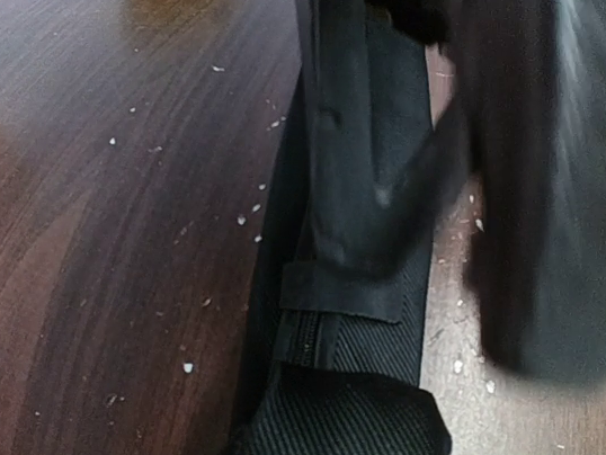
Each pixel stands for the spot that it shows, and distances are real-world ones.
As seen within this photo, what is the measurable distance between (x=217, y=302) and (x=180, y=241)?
0.027 meters

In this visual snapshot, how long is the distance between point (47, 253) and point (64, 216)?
1.7cm

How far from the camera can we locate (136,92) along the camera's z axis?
175 mm

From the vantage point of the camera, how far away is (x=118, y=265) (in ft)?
0.406

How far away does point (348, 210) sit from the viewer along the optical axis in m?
0.067

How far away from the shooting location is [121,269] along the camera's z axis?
123 mm

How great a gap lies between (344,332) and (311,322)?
0.033 ft

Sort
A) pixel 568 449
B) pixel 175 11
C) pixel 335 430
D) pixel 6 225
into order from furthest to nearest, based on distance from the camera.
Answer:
pixel 175 11, pixel 6 225, pixel 568 449, pixel 335 430

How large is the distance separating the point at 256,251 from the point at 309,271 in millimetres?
22

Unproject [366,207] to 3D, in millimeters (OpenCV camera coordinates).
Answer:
(11, -4, 68)

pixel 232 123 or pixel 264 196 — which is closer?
pixel 264 196

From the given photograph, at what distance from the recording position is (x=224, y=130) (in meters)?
0.159

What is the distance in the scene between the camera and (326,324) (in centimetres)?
10.8

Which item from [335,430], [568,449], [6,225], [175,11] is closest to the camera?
[335,430]

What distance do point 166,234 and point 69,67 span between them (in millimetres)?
155

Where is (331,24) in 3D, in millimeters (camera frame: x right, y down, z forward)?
(5, -38, 64)

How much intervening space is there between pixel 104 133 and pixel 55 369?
108 millimetres

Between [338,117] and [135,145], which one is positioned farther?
[135,145]

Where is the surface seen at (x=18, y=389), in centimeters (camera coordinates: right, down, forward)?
(-9.9, 5.3, 9.7)

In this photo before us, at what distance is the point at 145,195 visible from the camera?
140 mm

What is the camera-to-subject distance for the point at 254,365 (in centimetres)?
10.6

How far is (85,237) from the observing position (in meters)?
0.129

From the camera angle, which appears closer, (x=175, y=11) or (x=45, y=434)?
(x=45, y=434)
